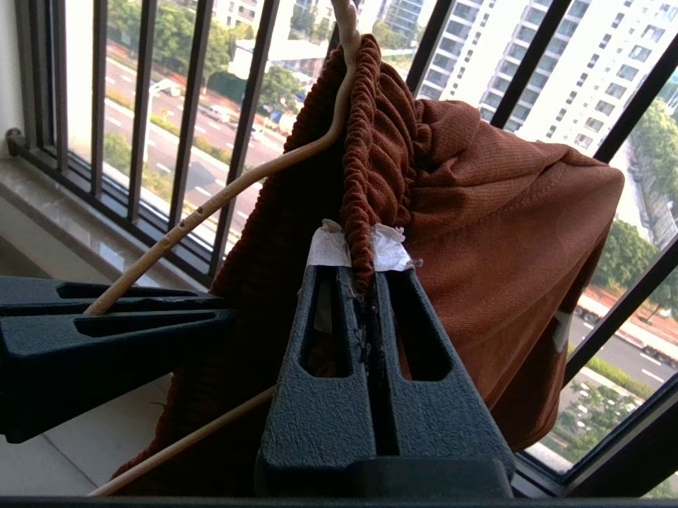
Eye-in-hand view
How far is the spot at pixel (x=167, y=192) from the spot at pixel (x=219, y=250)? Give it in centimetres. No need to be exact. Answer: approx 18 cm
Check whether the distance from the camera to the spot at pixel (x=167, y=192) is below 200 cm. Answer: yes
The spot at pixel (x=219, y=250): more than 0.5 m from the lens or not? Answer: yes
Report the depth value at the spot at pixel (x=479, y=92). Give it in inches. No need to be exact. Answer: 22 in, roughly.
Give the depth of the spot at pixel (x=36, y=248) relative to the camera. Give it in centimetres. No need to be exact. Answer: 109 cm, roughly.
